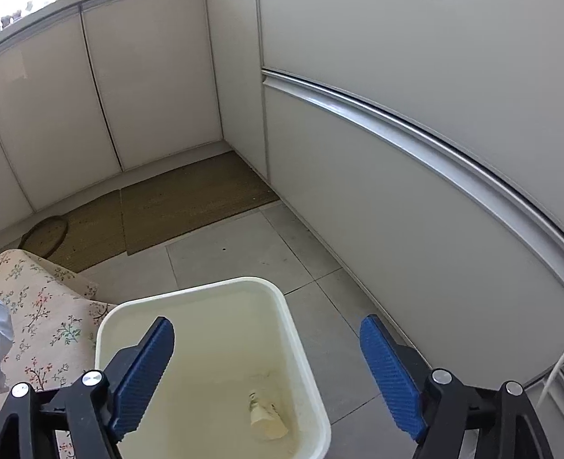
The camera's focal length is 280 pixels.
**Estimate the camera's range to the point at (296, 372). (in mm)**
The point at (296, 372) sits about 260 mm away.

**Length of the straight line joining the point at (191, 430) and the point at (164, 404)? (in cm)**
Close to 6.6 cm.

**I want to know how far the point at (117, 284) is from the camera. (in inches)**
About 25.0 in.

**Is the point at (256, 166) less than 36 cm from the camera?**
No

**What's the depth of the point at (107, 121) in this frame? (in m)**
0.763 m.

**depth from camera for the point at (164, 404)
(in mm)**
Estimated at 356 mm.

